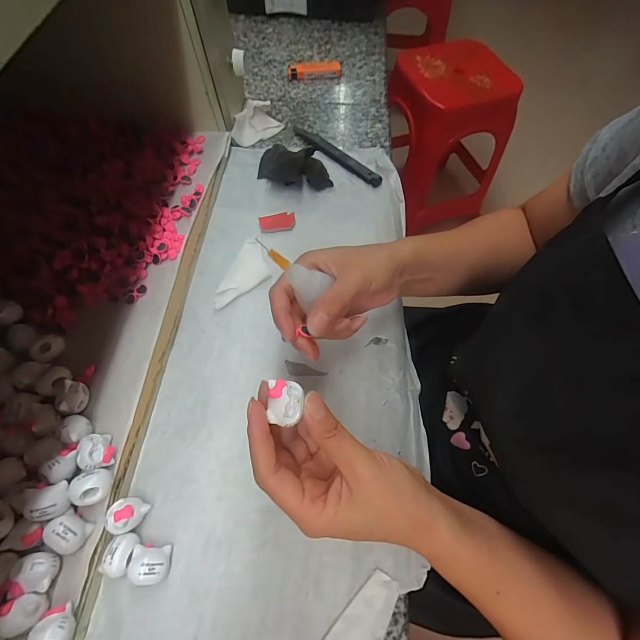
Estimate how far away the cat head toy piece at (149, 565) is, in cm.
23.1
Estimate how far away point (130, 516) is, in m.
0.23
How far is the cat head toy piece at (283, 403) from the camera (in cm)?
18.8
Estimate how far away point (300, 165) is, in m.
0.37
